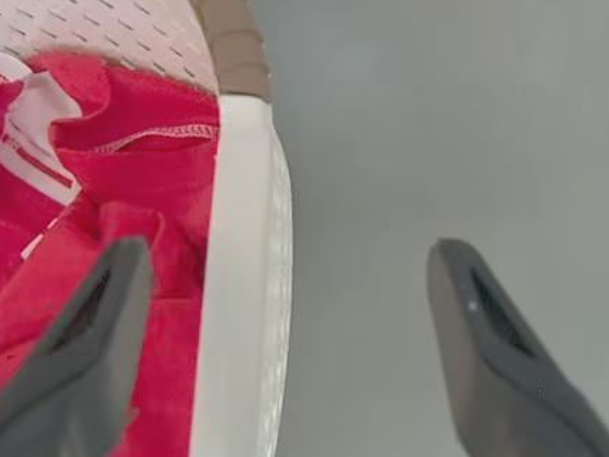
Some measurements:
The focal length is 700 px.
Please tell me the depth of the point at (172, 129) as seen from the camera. Around 7.8 in
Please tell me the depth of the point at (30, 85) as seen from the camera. Around 8.3 in
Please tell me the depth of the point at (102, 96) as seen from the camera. Around 7.8 in
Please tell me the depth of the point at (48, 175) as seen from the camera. Around 8.4 in
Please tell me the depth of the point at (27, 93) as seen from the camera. Around 8.3 in
